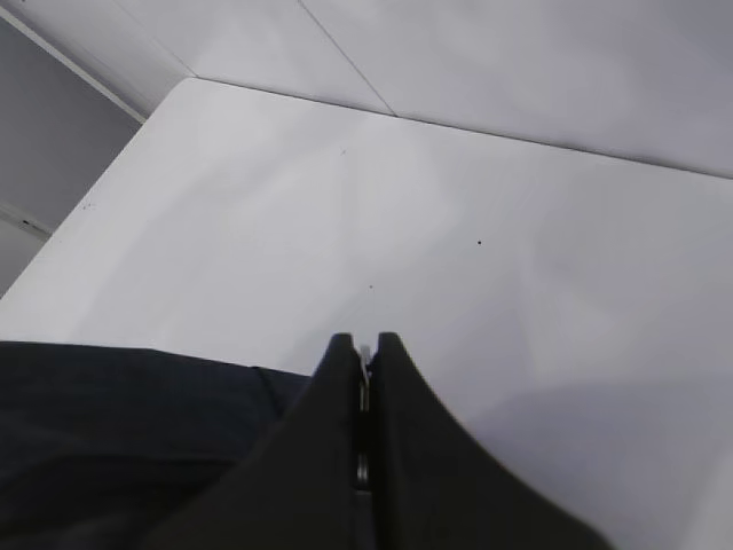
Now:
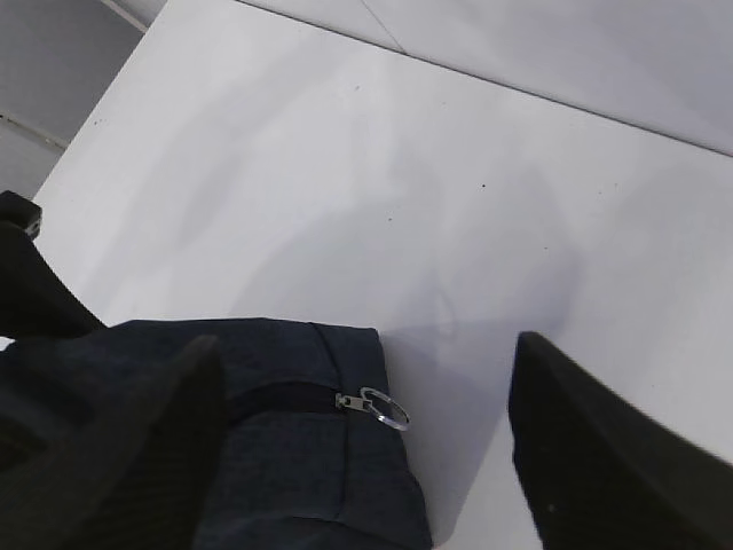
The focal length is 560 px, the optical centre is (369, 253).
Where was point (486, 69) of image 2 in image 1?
[483, 118]
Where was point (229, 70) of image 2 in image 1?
[220, 149]
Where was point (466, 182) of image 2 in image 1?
[464, 241]
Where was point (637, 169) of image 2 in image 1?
[669, 213]
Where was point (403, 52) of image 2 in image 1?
[394, 114]
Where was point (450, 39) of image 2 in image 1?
[442, 85]
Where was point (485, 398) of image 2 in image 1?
hidden
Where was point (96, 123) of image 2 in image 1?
[85, 209]
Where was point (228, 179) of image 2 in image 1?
[205, 254]
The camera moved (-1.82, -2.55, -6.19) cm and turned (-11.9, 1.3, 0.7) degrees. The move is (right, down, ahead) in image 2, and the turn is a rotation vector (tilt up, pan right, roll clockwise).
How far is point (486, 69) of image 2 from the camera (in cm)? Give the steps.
Match in image 1: (483, 118)
Lens distortion: small
Without the rotation = (483, 118) rotated by (11.9, -1.3, -0.7) degrees = (475, -14)
Parallax in y = -14 - 69 = -83 px
Pixels from centre = -14 - 253 = -267 px
Depth = (focal length * move down - pixels from centre * move ahead) / parallax = (560 * (-2.55) - (-267) * (-6.19)) / (-83) = (-1428 - 1652.73) / (-83) = -3080.73 / (-83) = 37.1 cm
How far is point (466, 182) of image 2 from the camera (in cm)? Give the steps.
Match in image 1: (464, 241)
Lens distortion: small
Without the rotation = (464, 241) rotated by (11.9, -1.3, -0.7) degrees = (452, 122)
Parallax in y = 122 - 182 = -60 px
Pixels from centre = 122 - 253 = -131 px
Depth = (focal length * move down - pixels from centre * move ahead) / parallax = (560 * (-2.55) - (-131) * (-6.19)) / (-60) = (-1428 - 810.89) / (-60) = -2238.89 / (-60) = 37.3 cm
